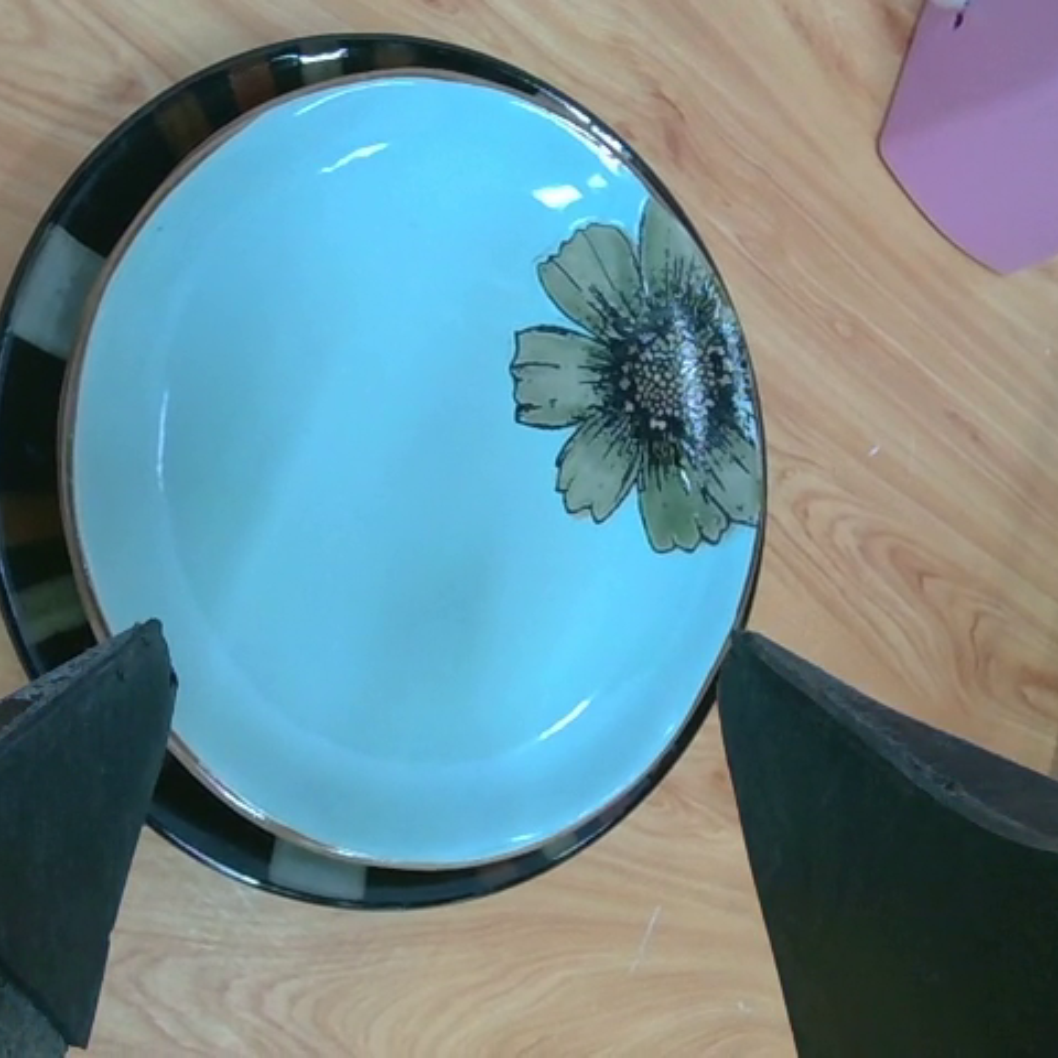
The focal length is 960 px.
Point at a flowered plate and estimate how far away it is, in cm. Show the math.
Location: (384, 441)
Edge pixels: (342, 79), (486, 864)
Apparent span = sqrt((486 - 342)^2 + (864 - 79)^2) = 798 px
True span: about 19.7 cm
Distance from the camera = focal length * true span / apparent span = 960 * 19.7 / 798 = 23.7 cm
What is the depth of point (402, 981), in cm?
27.0
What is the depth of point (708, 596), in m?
0.286
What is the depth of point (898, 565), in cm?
37.1
